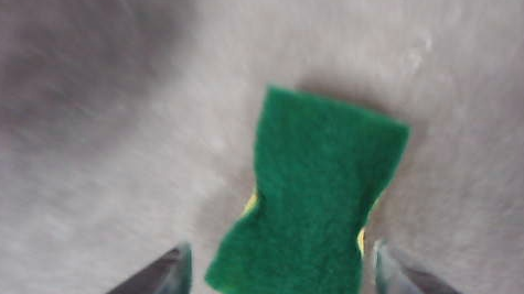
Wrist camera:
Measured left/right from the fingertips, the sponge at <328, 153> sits 2.0 cm to the right.
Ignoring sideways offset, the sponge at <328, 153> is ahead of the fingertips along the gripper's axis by 9.2 cm.
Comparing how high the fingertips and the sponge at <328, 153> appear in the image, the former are lower.
